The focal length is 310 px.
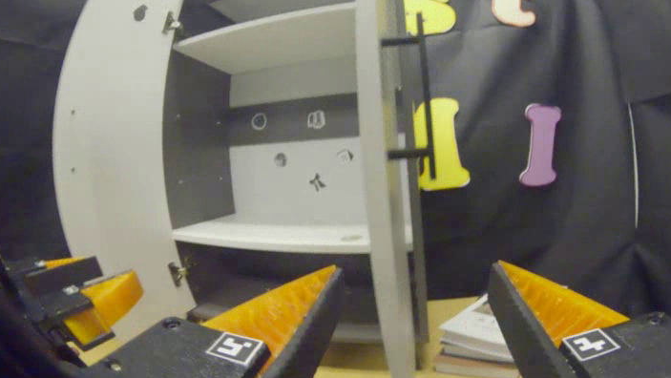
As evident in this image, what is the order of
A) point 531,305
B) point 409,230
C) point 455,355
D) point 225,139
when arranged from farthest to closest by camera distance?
1. point 225,139
2. point 455,355
3. point 409,230
4. point 531,305

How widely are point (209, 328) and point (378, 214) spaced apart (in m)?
0.132

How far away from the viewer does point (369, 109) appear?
0.186 metres

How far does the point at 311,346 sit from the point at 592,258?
111.1 cm

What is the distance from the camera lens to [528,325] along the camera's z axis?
82mm

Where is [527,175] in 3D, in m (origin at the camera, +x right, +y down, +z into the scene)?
(0.586, -0.035, 0.807)

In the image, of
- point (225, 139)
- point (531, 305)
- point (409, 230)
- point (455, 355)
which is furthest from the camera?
point (225, 139)

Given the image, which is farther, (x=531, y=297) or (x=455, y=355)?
(x=455, y=355)

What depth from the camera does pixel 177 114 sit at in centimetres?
58.7

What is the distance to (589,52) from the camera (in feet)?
2.144

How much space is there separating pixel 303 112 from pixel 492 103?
22.44 inches

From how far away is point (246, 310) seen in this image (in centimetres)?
11.3

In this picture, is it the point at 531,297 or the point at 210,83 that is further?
the point at 210,83

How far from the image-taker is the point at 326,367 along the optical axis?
604mm

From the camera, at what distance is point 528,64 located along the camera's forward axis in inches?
29.62

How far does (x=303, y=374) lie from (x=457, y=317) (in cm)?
62.5

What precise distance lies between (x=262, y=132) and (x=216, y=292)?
461 mm

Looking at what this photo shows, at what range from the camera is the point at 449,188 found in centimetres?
87.3

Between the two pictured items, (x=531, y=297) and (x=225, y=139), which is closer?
(x=531, y=297)

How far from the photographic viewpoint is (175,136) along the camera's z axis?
589mm

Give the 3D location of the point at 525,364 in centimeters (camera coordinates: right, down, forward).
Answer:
(6.2, 7.7, 7.8)

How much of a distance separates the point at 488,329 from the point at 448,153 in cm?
56.7

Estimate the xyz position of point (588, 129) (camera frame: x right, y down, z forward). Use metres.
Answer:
(0.793, -0.195, 0.706)
